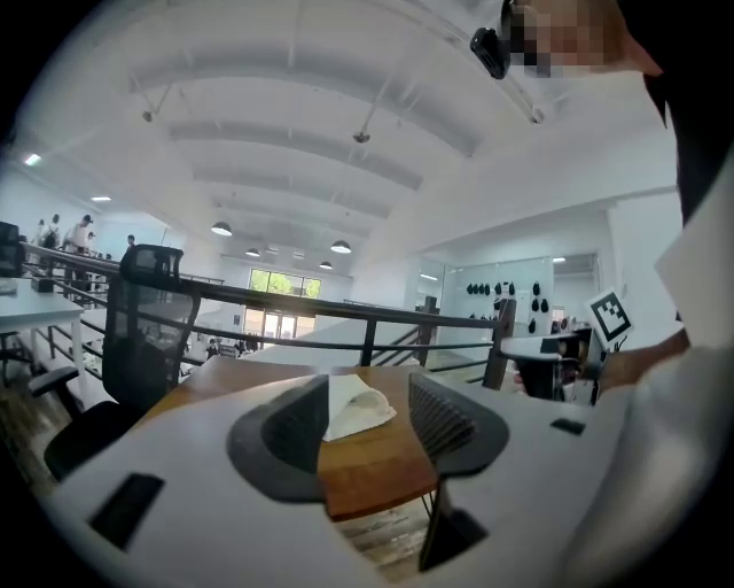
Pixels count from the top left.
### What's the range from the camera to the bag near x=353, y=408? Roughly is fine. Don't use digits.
Forty-two centimetres

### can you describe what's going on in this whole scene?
it's a wide fisheye view of a bright, white upstairs workspace with an arched ceiling, hanging lamps and a dark railing. a wooden table sits in front of the camera with a pale, cloth-like item on it, framed by two dark gripper fingers. a person with a blurred face leans in on the right, and a few other people are standing far off to the left.

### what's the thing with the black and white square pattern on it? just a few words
a printed fiducial marker

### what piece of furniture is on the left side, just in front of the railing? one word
chair

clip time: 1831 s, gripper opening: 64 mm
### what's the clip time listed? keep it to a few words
1831 s

